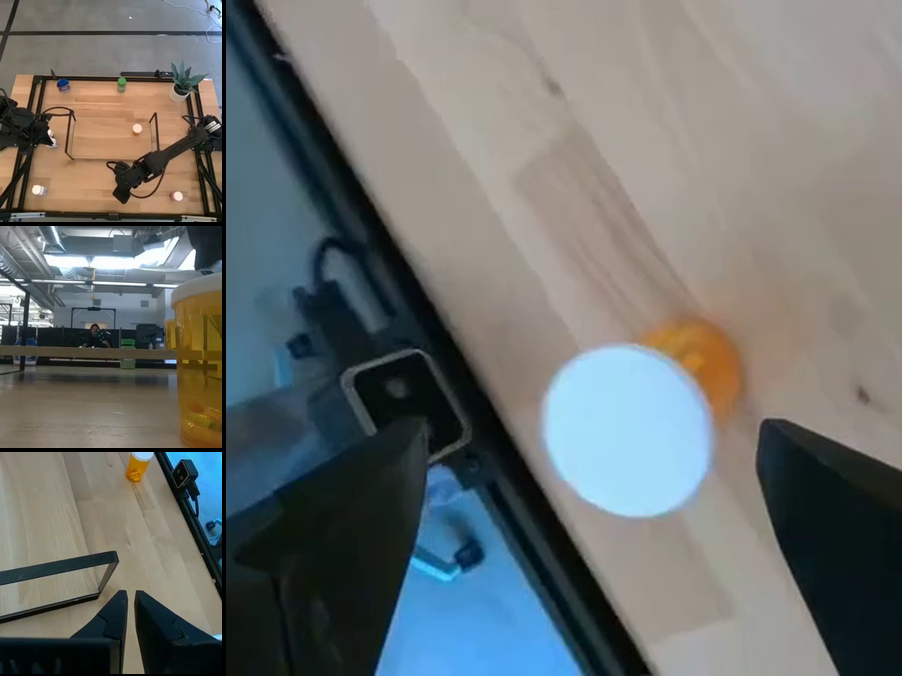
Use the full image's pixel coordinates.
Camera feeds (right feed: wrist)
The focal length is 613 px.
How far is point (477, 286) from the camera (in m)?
0.25
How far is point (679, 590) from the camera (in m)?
0.24
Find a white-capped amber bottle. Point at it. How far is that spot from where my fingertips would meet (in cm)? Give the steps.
Where the fingertips would meet: pixel (608, 440), depth ≈ 10.9 cm
White-capped amber bottle: pixel (630, 423), depth ≈ 15.7 cm
Forward = object depth - fingertip depth = 15.7 - 10.9 = 4.8 cm
Right of the fingertips ≈ 1.1 cm
Down from the fingertips ≈ 0.4 cm
Distance = √(forward² + right² + down²) = √(4.8² + 1.1² + 0.4²) = 4.9 cm
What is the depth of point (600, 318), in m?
0.23
